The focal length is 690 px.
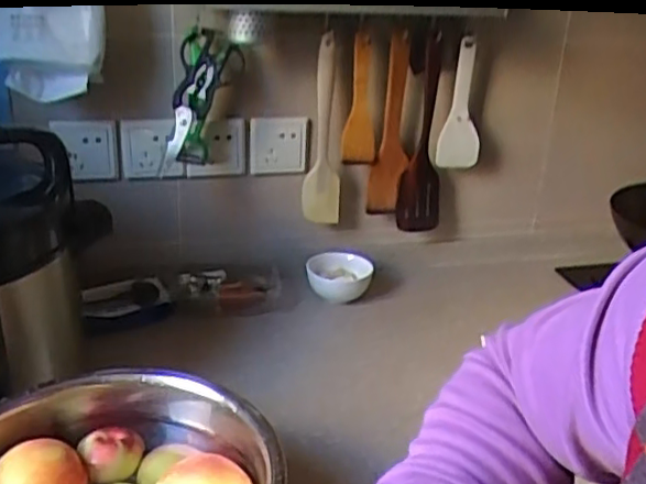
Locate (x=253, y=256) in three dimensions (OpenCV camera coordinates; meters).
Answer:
(-0.110, 0.023, 1.094)

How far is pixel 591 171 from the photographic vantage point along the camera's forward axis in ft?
3.878

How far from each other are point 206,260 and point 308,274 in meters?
0.171

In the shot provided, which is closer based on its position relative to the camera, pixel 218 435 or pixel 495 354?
pixel 495 354

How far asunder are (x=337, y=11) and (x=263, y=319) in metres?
0.433

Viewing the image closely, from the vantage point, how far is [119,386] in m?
0.652

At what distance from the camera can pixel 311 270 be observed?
1026 mm

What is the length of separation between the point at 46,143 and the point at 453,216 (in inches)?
25.46

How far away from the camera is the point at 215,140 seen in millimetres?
1014

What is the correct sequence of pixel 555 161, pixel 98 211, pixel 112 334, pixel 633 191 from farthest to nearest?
pixel 555 161 > pixel 633 191 > pixel 112 334 > pixel 98 211

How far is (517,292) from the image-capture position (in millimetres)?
1146

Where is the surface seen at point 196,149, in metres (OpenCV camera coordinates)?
(-0.183, -0.134, 1.000)

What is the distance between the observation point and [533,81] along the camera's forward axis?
1073 mm

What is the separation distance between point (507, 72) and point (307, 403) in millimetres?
583

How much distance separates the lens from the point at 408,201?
3.487ft

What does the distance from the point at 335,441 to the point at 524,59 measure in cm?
64.6

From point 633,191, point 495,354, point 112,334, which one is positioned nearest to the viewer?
point 495,354

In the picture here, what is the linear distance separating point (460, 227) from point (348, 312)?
273 millimetres

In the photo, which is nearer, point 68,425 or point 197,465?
point 197,465

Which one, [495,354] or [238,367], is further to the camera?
[238,367]

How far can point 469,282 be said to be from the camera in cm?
112.7

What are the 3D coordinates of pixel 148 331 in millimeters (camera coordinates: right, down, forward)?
(-240, 123, 950)

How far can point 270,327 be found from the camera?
3.223 ft
